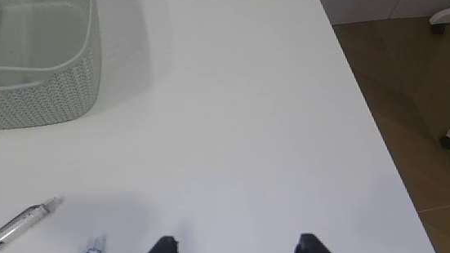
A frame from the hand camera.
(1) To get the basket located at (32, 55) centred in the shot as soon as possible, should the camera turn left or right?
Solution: left
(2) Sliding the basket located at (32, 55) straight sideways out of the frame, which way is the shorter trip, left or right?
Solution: left
